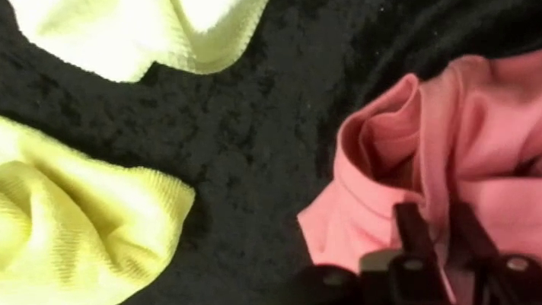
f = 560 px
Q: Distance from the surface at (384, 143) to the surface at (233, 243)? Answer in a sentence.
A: Between the surface at (233, 243) and the surface at (384, 143), the distance is 133mm.
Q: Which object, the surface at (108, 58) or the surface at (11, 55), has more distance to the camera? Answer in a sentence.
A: For the surface at (108, 58) versus the surface at (11, 55), the deeper object is the surface at (11, 55).
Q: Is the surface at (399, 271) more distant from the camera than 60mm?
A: yes
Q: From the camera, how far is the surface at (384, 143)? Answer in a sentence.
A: The estimated depth of the surface at (384, 143) from the camera is 184mm.
